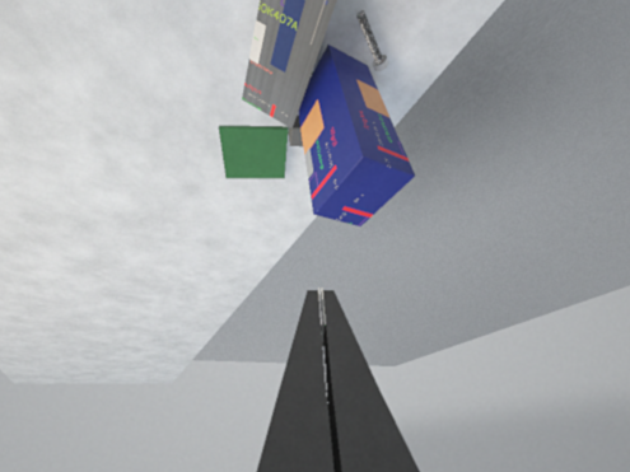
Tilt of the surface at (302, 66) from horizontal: 31°
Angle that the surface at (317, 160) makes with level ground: 90°
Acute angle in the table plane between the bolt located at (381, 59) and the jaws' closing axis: 58°
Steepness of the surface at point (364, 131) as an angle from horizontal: 90°
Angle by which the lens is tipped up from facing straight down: 56°
